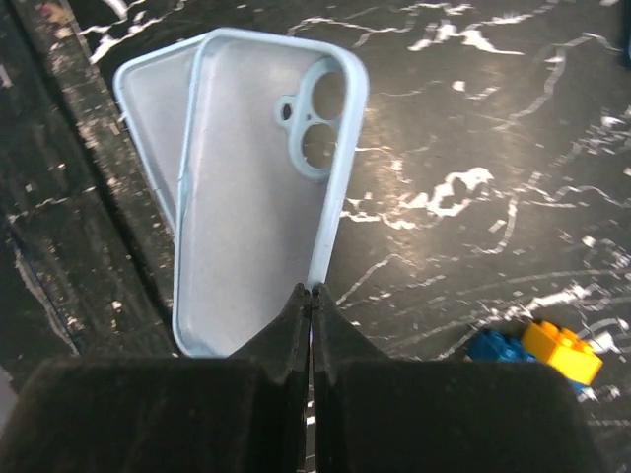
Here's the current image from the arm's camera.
farther one between pixel (28, 394) and pixel (11, 254):
Pixel (11, 254).
camera-to-pixel (469, 184) distance:
0.242 m.
pixel (469, 184) to pixel (483, 135) straight line:
0.031 m.
